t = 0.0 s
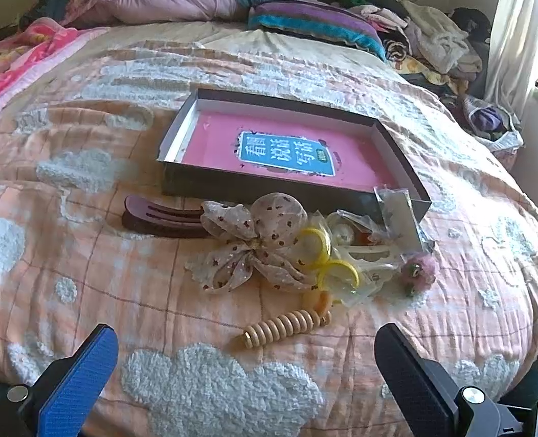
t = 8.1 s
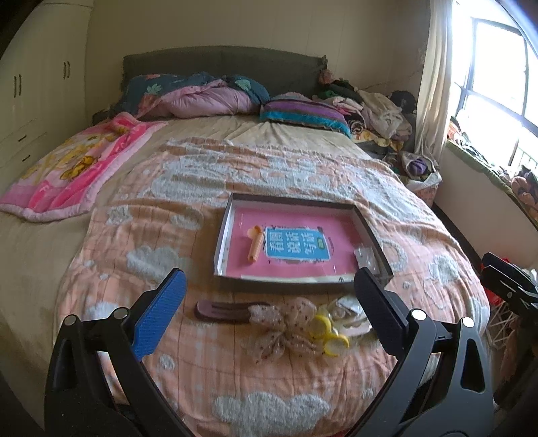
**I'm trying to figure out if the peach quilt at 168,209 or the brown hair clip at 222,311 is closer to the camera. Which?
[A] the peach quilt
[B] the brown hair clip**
[B]

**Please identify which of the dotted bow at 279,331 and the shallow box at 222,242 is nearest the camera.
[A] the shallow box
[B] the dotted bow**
[B]

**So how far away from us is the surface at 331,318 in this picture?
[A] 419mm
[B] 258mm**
[B]

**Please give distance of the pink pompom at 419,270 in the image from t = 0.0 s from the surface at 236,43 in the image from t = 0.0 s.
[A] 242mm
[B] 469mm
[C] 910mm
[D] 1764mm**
[C]

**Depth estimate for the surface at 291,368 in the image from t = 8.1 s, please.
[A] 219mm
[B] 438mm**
[A]

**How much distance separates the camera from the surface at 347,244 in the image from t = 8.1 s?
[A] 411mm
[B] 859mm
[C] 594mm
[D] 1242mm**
[A]

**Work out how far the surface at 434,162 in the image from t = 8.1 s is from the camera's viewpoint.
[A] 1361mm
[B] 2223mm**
[A]

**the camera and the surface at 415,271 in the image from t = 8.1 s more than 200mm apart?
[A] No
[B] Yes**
[B]

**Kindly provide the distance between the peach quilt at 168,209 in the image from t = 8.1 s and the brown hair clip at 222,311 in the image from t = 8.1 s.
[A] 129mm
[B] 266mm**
[B]

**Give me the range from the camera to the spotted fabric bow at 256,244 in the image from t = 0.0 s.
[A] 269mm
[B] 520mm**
[A]

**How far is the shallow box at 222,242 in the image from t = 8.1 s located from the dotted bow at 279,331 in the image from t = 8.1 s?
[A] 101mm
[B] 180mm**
[B]

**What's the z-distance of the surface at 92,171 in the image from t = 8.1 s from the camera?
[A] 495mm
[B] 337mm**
[A]

